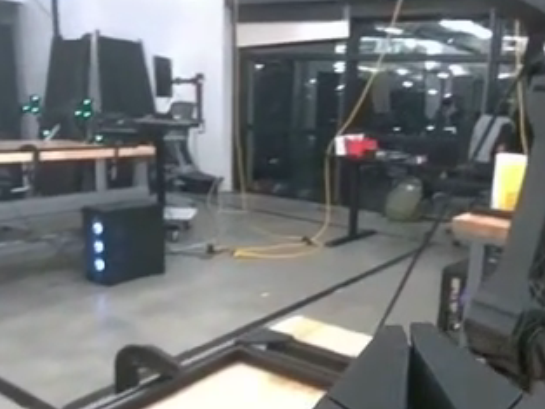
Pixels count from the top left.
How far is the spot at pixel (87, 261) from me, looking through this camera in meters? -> 3.67
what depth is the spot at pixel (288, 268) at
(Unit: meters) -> 4.02
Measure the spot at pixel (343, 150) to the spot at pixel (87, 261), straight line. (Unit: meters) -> 2.01
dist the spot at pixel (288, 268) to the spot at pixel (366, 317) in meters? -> 1.00
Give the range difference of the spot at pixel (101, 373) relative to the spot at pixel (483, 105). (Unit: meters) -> -1.90
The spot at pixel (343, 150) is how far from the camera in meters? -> 4.44
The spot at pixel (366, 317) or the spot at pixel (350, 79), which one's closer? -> spot at pixel (366, 317)
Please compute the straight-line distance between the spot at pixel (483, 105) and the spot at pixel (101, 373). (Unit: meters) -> 3.44
